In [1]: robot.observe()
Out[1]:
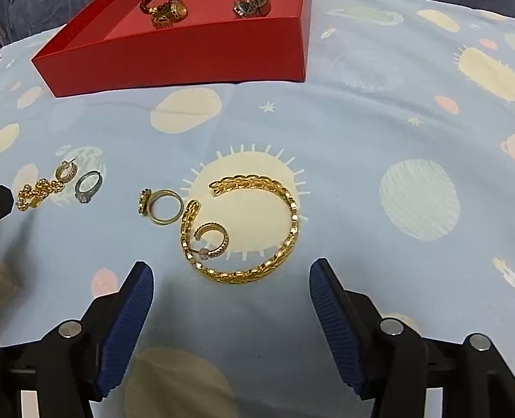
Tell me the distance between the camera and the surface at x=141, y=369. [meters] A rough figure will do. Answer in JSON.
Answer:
{"value_m": 0.12}
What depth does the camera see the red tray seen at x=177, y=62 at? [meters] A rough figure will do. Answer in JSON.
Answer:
{"value_m": 0.20}
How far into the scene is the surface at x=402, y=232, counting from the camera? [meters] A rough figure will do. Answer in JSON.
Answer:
{"value_m": 0.14}
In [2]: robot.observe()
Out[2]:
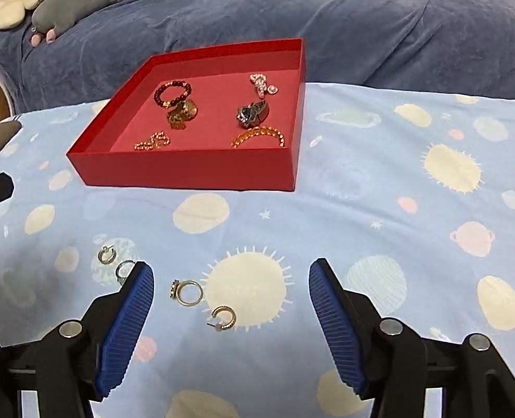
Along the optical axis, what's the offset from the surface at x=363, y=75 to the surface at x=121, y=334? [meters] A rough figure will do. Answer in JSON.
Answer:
{"value_m": -0.64}
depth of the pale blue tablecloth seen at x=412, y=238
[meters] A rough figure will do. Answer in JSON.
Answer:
{"value_m": 0.23}
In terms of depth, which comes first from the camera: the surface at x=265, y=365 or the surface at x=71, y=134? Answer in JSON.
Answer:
{"value": "surface at x=265, y=365"}
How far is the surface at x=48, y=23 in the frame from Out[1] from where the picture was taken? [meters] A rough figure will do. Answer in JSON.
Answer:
{"value_m": 0.76}
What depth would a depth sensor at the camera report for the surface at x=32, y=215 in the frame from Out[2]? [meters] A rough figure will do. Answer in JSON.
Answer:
{"value_m": 0.31}
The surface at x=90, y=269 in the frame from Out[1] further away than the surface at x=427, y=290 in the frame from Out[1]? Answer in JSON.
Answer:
{"value": true}
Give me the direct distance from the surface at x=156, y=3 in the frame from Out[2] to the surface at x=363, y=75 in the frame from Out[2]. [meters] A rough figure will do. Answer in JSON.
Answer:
{"value_m": 0.72}
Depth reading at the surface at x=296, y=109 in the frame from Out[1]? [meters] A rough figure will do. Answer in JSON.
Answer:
{"value_m": 0.19}
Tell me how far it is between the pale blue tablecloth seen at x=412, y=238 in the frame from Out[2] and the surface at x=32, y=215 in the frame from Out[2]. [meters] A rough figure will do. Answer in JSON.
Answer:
{"value_m": 0.39}
